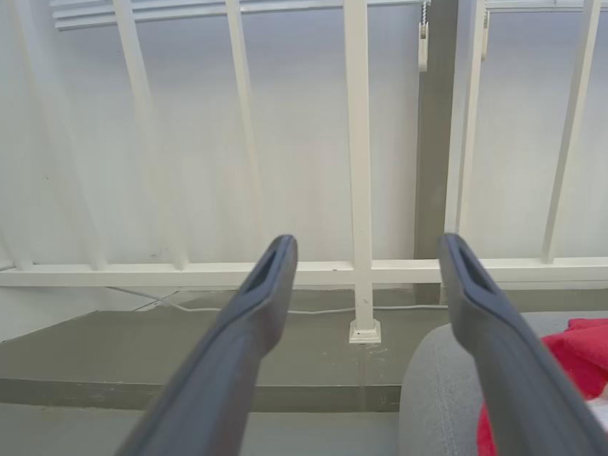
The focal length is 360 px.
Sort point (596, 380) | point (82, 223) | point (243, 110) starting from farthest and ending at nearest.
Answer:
point (82, 223), point (243, 110), point (596, 380)

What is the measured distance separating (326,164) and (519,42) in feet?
1.802

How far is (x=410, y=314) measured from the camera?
0.885 m

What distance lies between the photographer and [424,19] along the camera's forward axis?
0.633 meters

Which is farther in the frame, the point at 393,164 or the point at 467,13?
the point at 393,164

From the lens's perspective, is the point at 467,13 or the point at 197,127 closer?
the point at 467,13

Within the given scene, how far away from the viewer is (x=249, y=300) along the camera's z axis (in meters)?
0.089

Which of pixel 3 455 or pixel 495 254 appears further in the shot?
pixel 495 254

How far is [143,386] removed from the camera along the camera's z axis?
2.589ft

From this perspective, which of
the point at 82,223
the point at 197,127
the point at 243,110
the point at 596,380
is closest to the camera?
the point at 596,380

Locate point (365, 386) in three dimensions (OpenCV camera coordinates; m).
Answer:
(0.123, 0.315, 0.702)

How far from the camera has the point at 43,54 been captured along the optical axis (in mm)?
727

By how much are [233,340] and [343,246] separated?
3.080 ft

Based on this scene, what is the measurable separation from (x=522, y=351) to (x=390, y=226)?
960 millimetres

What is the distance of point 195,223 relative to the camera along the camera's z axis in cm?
107.9

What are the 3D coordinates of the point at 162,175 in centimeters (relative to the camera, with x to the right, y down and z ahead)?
(-28.0, -10.7, 75.1)

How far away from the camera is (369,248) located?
742mm

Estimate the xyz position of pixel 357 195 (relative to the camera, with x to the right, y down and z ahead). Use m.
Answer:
(0.107, -0.065, 0.696)

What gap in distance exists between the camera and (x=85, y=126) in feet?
3.246

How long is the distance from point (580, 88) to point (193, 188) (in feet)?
3.087

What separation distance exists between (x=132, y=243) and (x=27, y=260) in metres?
0.257

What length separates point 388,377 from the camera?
0.713 metres

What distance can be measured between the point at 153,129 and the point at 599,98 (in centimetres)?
102.3
